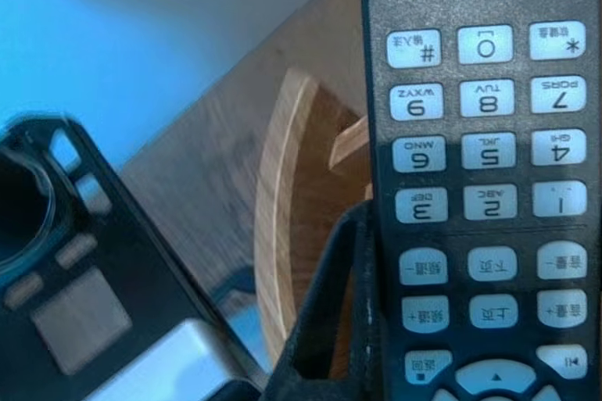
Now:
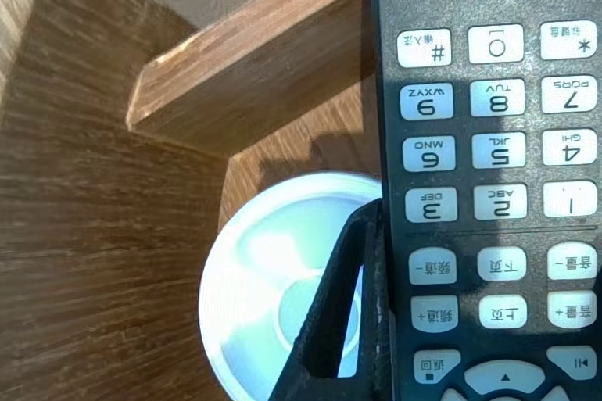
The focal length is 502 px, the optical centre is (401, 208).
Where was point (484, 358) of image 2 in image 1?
moved
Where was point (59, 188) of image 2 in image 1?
[312, 204]
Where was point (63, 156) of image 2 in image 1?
[313, 189]
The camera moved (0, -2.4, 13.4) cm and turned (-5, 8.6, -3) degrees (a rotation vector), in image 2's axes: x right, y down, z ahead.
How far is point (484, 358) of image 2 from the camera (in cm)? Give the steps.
Match in image 1: it moved, so can't triangulate
Depth ≈ 10.0 cm
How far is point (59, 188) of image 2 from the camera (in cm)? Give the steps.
Match in image 1: (312, 204)
Lens distortion: small
With the camera's turn undone = (312, 204) rotated by (5, -8.6, 3) degrees = (232, 152)
Disparity in x = 232 - 59 = 173 px
Pixels from centre = 232 - 401 = -169 px
Depth = (focal length * move right - pixels from centre * move ahead) / disparity = (502 * 0 - (-169) * 13.4) / 173 = (0 - (-2264.6)) / 173 = 2264.6 / 173 = 13.1 cm
